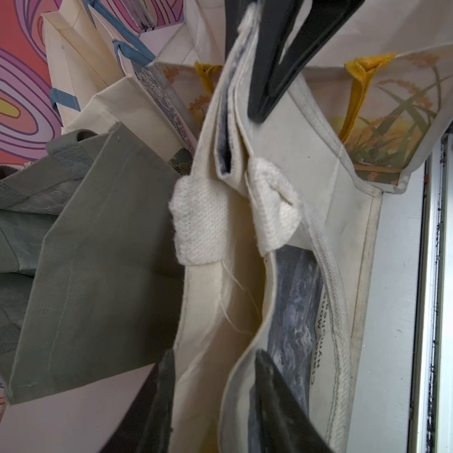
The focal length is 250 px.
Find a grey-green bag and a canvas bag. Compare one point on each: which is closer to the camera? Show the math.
Grey-green bag: at (68, 302), depth ≈ 20.4 cm
Canvas bag: at (272, 203), depth ≈ 9.8 cm
Comparison: 9.8 < 20.4
Answer: canvas bag
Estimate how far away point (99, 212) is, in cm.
21.9
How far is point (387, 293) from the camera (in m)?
0.348
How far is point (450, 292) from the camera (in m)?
0.324
